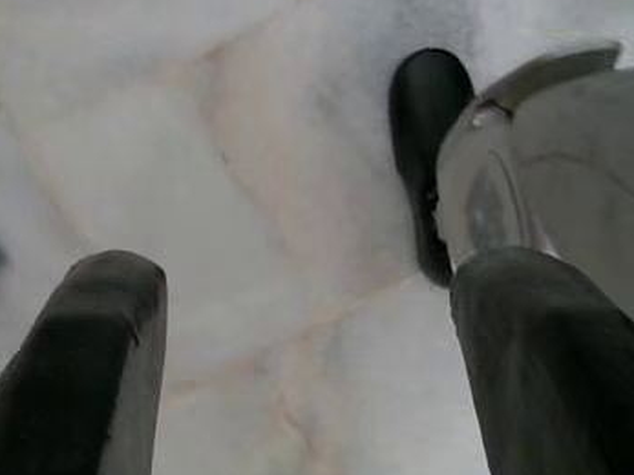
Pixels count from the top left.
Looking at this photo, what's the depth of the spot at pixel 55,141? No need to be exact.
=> 62 centimetres from the camera.
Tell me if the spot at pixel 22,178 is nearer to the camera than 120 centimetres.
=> yes
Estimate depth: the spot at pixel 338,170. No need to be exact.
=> 62 centimetres, roughly.
